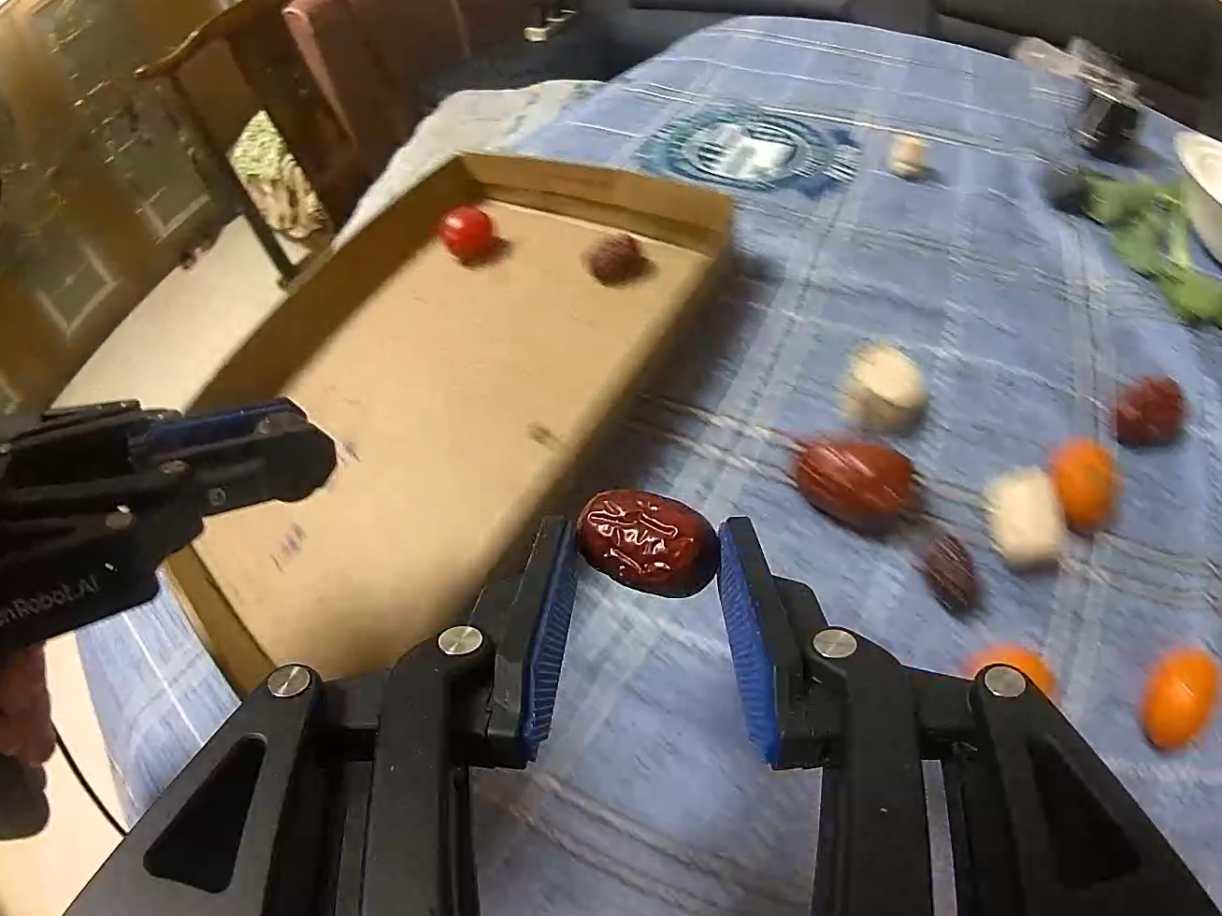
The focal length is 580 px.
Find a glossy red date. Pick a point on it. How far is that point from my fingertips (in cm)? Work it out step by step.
Where the fingertips would meet: at (644, 543), depth ≈ 12.9 cm
Glossy red date: at (642, 542), depth ≈ 11.0 cm
Forward = object depth − fingertip depth = 11.0 − 12.9 = -1.9 cm
Right of the fingertips ≈ 0.0 cm
Down from the fingertips ≈ -0.5 cm
Total distance = √(forward² + right² + down²) = √((-1.9)² + 0.0² + (-0.5)²) = 2.0 cm
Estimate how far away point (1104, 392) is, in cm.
20.1
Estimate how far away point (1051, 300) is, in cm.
24.0
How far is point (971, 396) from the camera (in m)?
0.217
